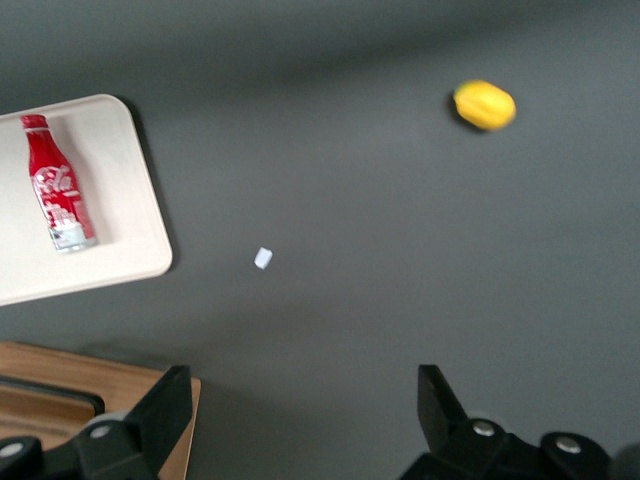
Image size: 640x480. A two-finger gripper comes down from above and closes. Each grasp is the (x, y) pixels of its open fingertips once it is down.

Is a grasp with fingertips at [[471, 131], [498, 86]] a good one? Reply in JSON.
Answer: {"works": true}

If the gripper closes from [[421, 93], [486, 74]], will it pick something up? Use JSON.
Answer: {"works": false, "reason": "slips"}

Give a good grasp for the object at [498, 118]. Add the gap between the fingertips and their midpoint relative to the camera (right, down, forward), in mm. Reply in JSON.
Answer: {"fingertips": [[468, 131], [492, 81]], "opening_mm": 71, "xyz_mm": [212, -182, 521]}

